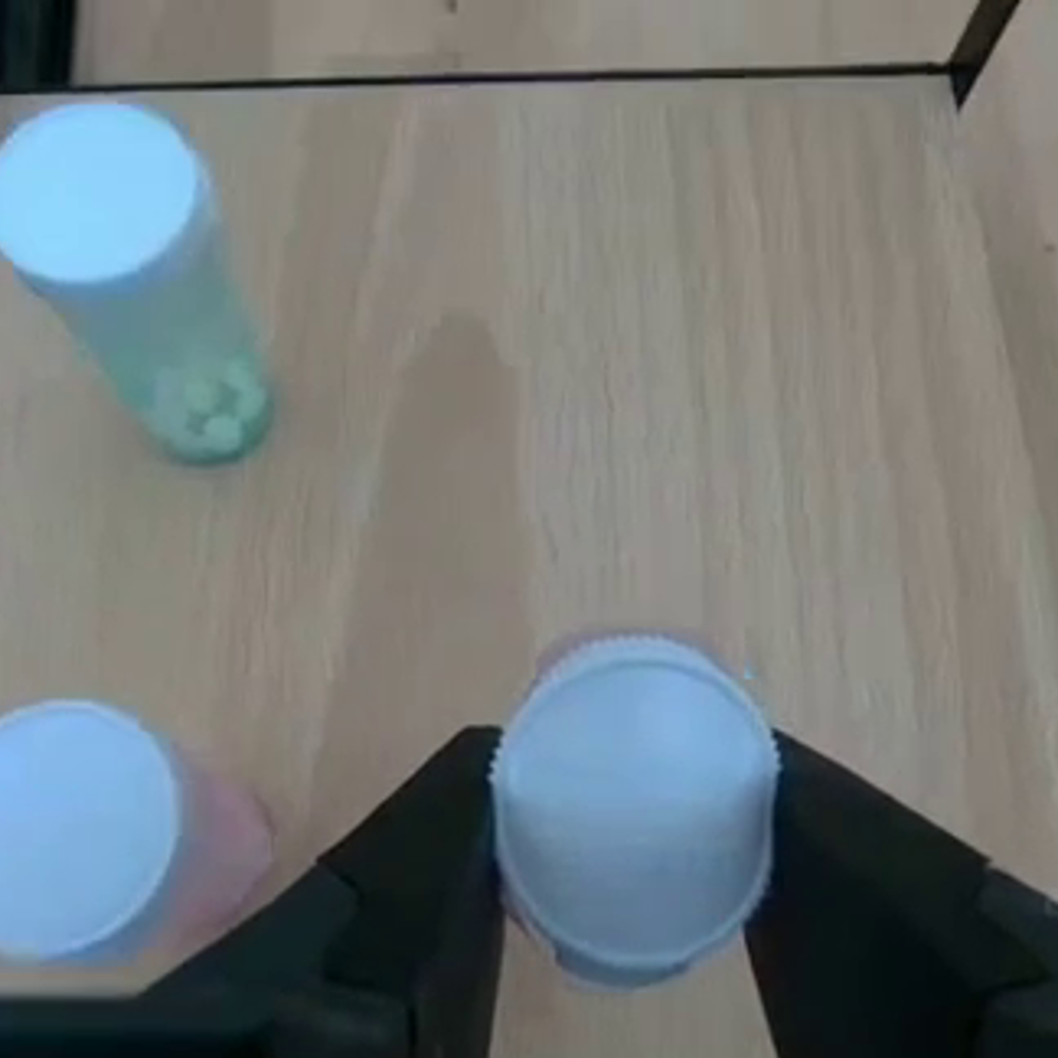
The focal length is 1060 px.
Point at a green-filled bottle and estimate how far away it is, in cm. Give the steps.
Pixel: (128, 279)
Edge pixels: (72, 336), (218, 216)
Apparent span = √((218 - 72)² + (336 - 216)²) = 189 px
Actual span ≈ 2.5 cm
Distance = focal length · actual span / apparent span = 1060 · 2.5 / 189 = 14.0 cm
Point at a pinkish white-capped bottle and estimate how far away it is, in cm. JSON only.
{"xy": [63, 834], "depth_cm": 10.9}
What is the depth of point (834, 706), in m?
0.18
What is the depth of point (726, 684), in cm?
9.2
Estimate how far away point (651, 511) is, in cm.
18.7
